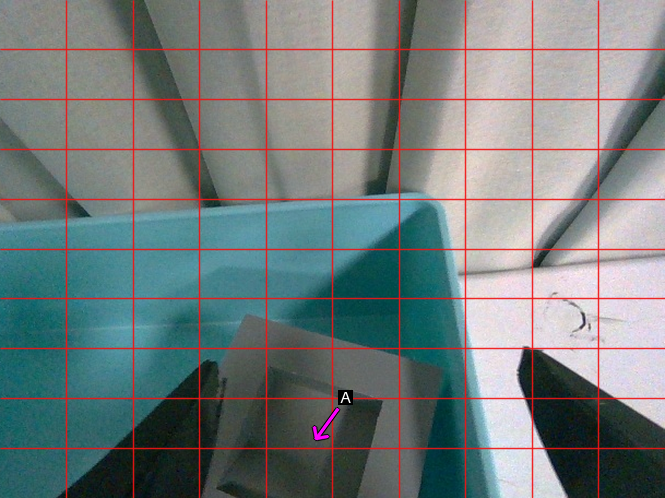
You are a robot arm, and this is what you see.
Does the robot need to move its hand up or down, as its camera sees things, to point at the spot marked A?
Go down to aim at the spot marked A.
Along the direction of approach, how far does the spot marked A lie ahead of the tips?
Around 1.4 inches to go.
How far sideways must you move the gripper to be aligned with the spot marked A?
For the spot marked A: 0.3 inches to the left.
